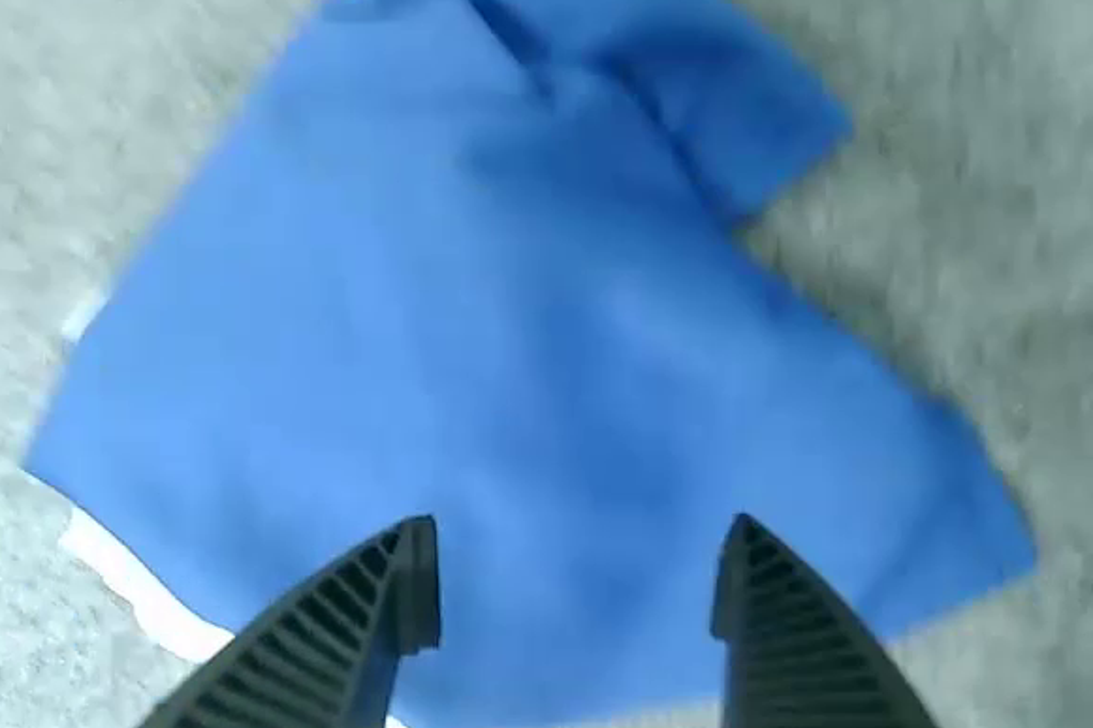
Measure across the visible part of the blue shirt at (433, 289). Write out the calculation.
True size ≈ 22.8 cm
Endpoints: (310, 17), (625, 713)
Size in pixels = √((625 - 310)² + (713 - 17)²) = 764 px
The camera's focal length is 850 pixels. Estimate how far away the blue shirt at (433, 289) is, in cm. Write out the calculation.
Distance = focal length × true size / size in pixels = 850 × 22.8 / 764 = 25.4 cm
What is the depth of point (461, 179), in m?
0.233
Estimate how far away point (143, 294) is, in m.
0.254
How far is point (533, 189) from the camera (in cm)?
23.2
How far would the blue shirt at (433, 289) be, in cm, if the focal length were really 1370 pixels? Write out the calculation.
Distance = focal length × true size / size in pixels = 1370 × 22.8 / 764 = 40.9 cm
